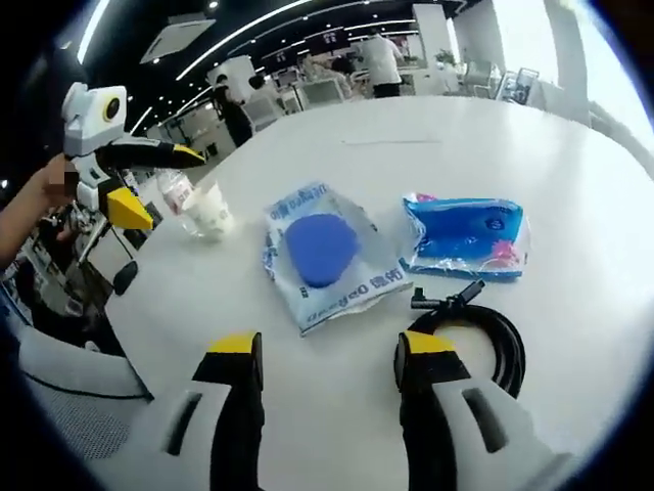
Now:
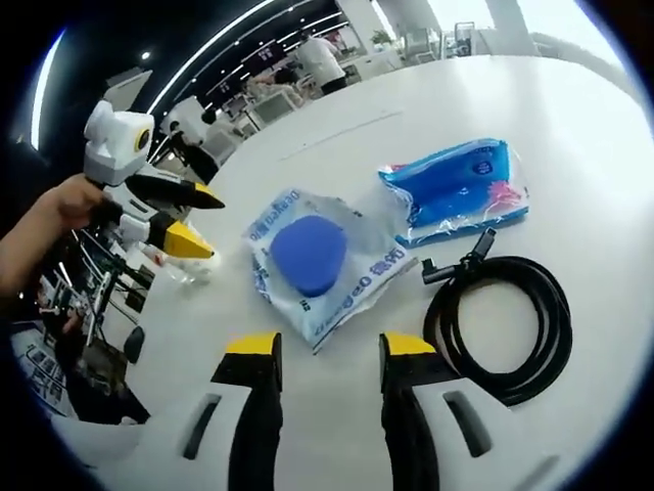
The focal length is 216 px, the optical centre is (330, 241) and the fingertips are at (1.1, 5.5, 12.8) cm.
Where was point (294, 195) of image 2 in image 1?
[322, 190]
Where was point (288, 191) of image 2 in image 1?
[317, 184]
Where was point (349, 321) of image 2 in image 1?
[340, 318]
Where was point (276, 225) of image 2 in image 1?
[297, 212]
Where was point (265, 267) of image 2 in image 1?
[276, 247]
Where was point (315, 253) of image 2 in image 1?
[325, 249]
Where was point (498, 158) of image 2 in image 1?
[512, 219]
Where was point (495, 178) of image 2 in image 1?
[503, 236]
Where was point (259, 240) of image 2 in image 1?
[277, 220]
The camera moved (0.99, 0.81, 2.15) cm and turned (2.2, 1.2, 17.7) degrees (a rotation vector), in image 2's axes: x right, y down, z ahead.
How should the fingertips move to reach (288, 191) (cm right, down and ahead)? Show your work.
Same point in image 1: (317, 184)
Lens distortion: small
Without the rotation = (317, 184) rotated by (-2.2, -1.2, -17.7) degrees = (297, 200)
Disparity in x = 297 - 288 = 9 px, too small to triangulate
Depth by eye ≈ 29.2 cm
Right of the camera ≈ -5.8 cm
Down from the camera ≈ -7.0 cm
Offset = (right, down, depth) - fingertips = (-5.8, -7.0, 29.2) - (1.1, 5.5, 12.8) = (-6.9, -12.5, 16.4) cm
Is that point where the fingertips would close? no
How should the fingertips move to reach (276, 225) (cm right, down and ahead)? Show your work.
Same point in image 1: (297, 212)
Lens distortion: small
Without the rotation = (297, 212) rotated by (-2.2, -1.2, -17.7) degrees = (287, 232)
Disparity in x = 287 - 276 = 11 px
Pixels from centre = 287 - 330 = -43 px
Depth = (focal length · move right - pixels from centre · move ahead) / disparity = (216 · 0.99 - (-43) · 2.15) / 11 = (213.84 - (-92.45)) / 11 = 306.29 / 11 = 27.8 cm
Right of the camera ≈ -7.1 cm
Down from the camera ≈ -2.2 cm
Offset = (right, down, depth) - fingertips = (-7.1, -2.2, 27.8) - (1.1, 5.5, 12.8) = (-8.2, -7.7, 15.0) cm
Is that point where the fingertips would close? no
